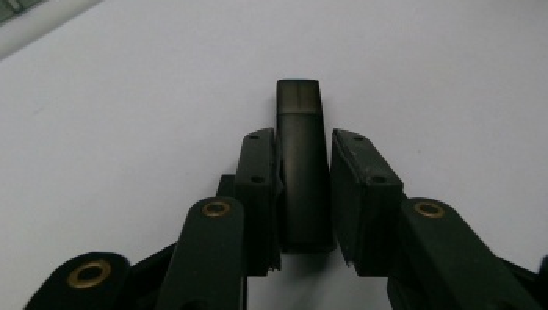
the small dark block at pixel 302,165-to-point at 476,3 depth gap: 6cm
the point at 396,216 range from camera: 7cm
point-to-point distance the small dark block at pixel 302,165–the point at 476,3: 13cm
the point at 104,216 distance from lens: 11cm
measured depth of the point at 461,151: 12cm
farther-by the point at 133,3 vs the point at 324,155: 6cm
spatial distance the point at 324,155 to the point at 396,216: 3cm
lens-to-point at 133,205 distance: 11cm
